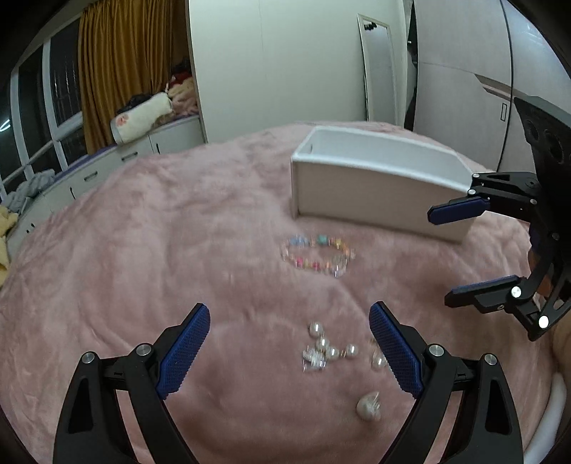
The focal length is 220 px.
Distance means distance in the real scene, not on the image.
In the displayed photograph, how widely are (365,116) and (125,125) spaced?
175.3 centimetres

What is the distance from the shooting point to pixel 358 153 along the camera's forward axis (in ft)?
1.257

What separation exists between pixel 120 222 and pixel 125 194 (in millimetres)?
104

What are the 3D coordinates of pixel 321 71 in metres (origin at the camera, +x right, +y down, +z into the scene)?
(0.222, -1.153, 1.091)

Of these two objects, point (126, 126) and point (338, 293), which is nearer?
point (338, 293)

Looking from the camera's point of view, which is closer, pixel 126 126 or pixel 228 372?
pixel 228 372

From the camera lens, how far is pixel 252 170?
0.451m

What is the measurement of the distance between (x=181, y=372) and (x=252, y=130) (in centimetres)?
132.9

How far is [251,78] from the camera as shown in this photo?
3.117ft

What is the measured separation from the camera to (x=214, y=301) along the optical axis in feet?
0.650

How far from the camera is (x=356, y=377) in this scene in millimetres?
149

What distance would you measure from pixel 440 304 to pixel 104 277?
1.261ft

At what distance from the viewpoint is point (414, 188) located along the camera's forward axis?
238 millimetres

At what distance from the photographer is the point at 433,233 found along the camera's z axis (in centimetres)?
27.9

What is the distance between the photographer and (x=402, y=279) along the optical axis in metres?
0.228

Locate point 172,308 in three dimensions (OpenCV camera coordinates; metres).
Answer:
(-0.114, 0.062, 0.191)

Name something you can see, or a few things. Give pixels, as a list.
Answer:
- beaded bracelet (316,255)

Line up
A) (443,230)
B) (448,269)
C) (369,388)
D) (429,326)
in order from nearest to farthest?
(369,388) → (429,326) → (448,269) → (443,230)
